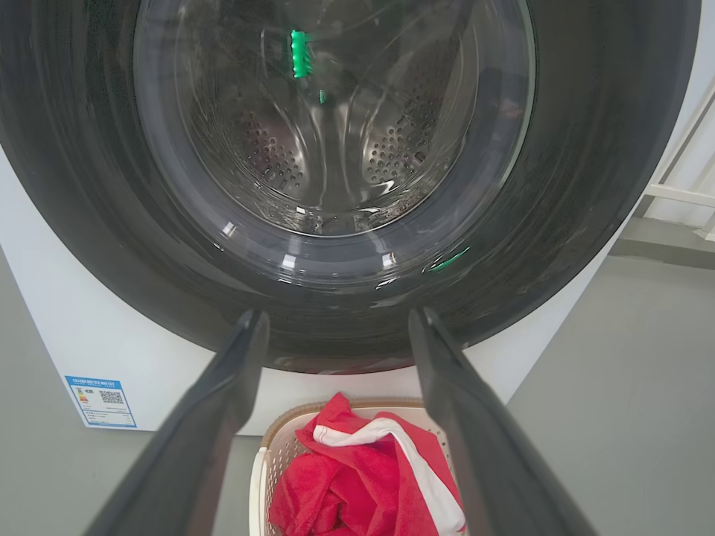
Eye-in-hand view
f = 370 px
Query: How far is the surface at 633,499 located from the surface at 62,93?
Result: approx. 33.0 in
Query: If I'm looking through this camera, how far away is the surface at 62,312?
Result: approx. 13.9 in
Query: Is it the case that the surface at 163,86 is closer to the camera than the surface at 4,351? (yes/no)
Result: yes
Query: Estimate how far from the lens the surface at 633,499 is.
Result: approx. 21.9 in
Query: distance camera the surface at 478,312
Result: approx. 13.5 in
